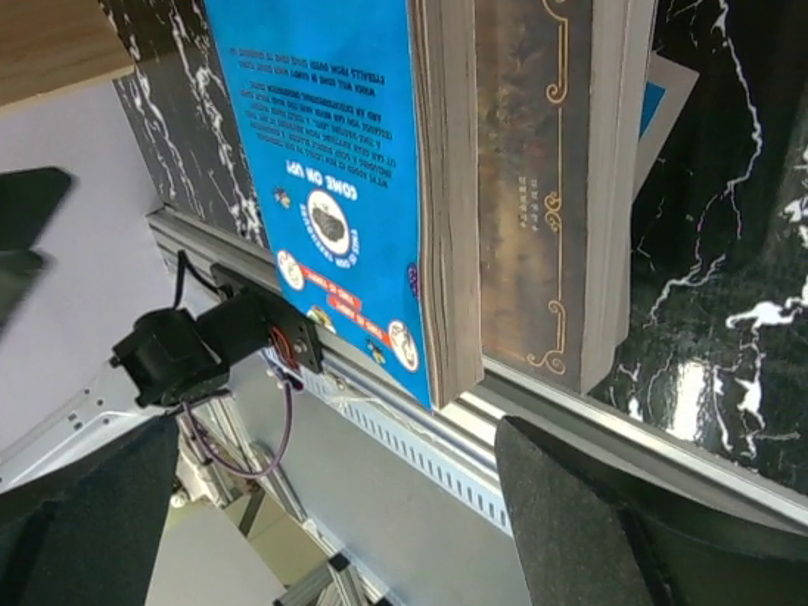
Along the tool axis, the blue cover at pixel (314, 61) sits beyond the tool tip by 12 centimetres.
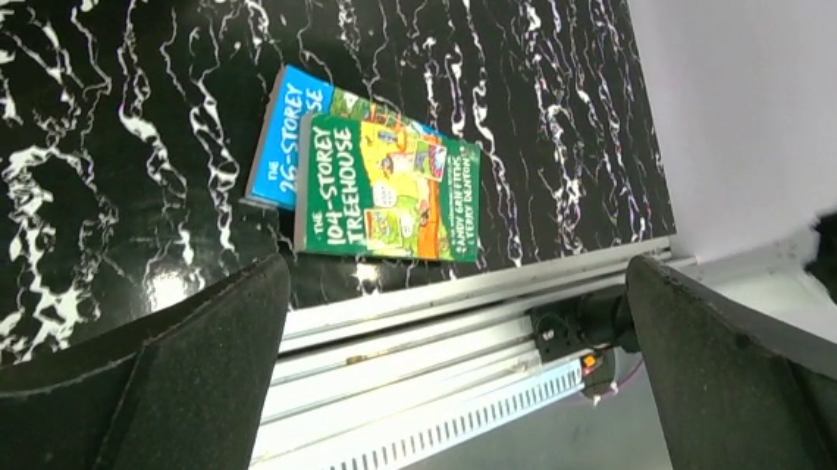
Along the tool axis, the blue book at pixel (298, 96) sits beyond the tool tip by 34 centimetres.
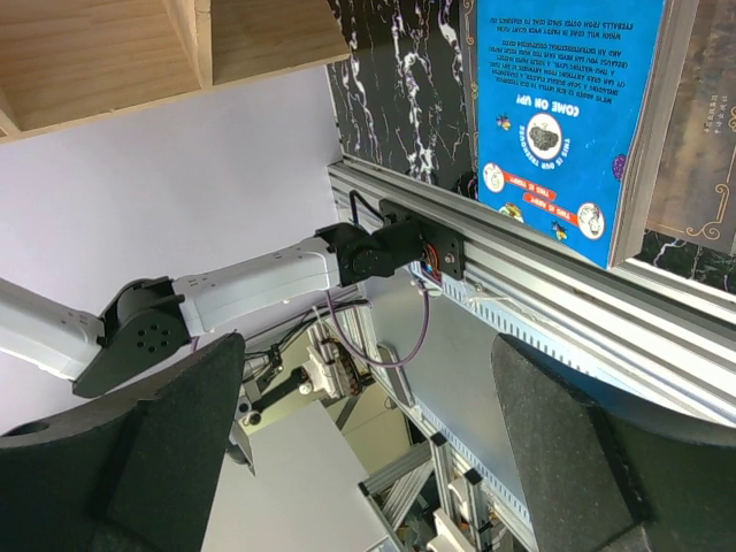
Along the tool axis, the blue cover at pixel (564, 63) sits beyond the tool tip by 18 centimetres.
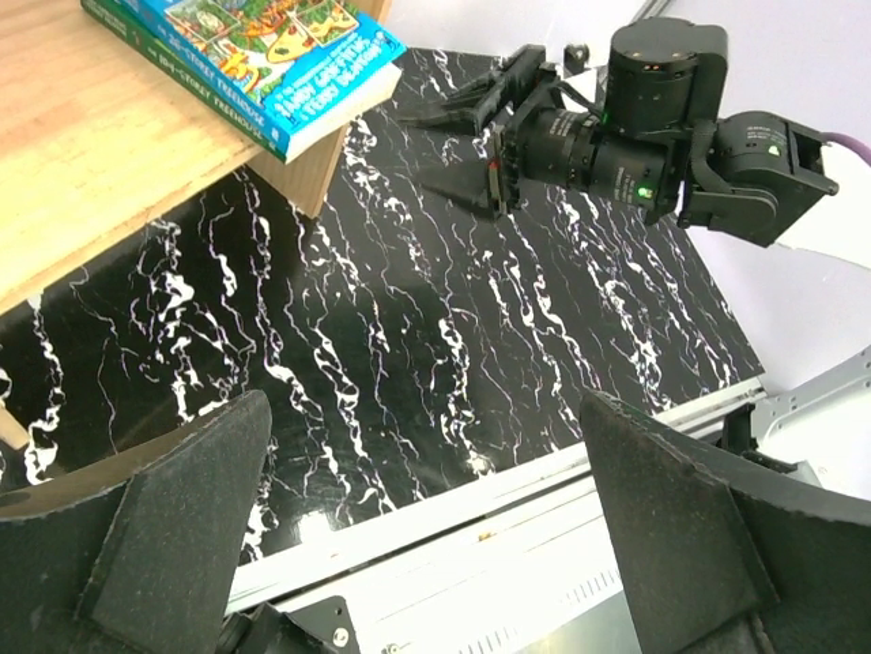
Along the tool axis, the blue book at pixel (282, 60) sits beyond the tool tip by 33 centimetres.
